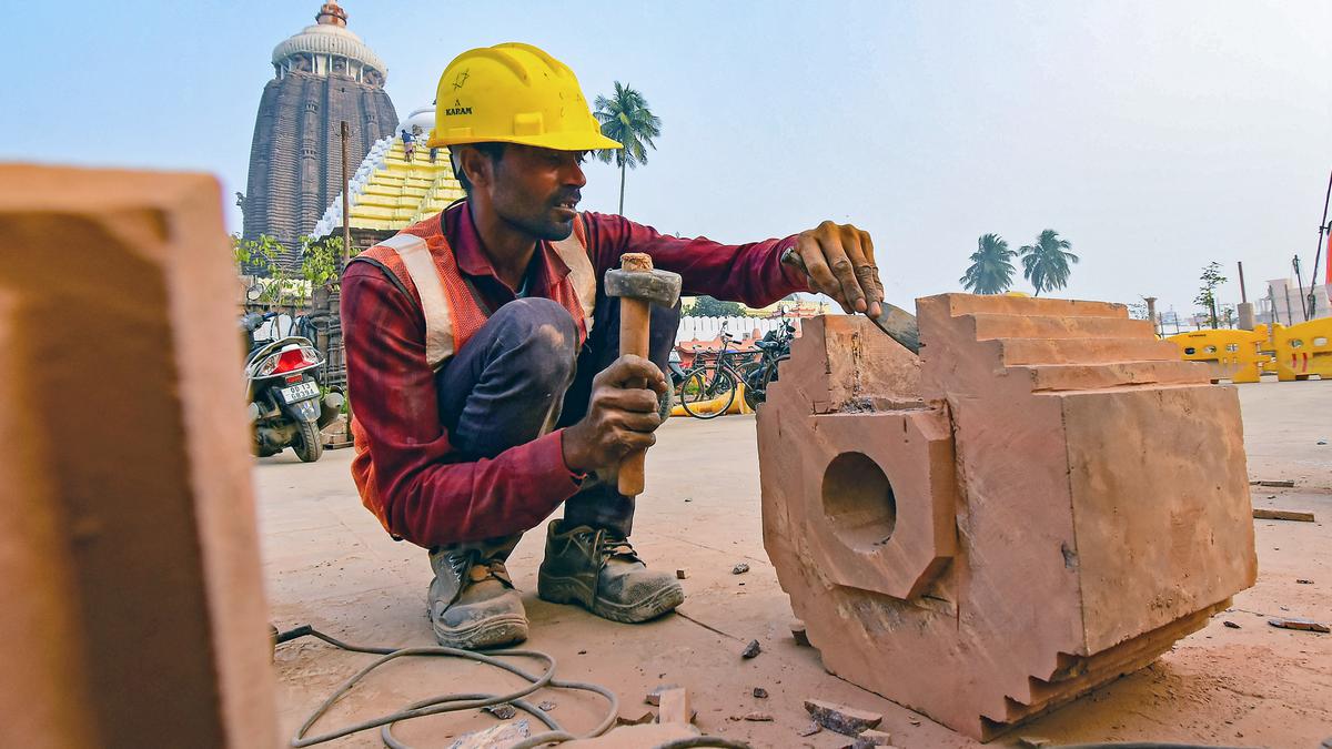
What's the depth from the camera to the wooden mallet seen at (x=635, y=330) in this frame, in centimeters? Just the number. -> 137.2
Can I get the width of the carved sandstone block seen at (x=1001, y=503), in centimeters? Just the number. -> 60.5
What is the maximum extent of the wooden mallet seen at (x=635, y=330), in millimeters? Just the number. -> 356
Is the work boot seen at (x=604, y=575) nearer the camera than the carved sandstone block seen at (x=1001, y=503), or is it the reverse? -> carved sandstone block
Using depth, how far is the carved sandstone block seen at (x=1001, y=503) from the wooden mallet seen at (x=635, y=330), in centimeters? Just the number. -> 56.8
